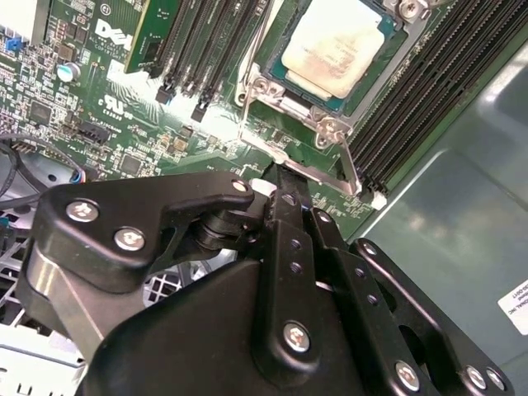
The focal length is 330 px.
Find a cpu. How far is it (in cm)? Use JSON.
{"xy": [334, 54], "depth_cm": 16.9}
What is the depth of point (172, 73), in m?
0.176
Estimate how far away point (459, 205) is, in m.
0.173
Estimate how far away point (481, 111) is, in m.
0.185
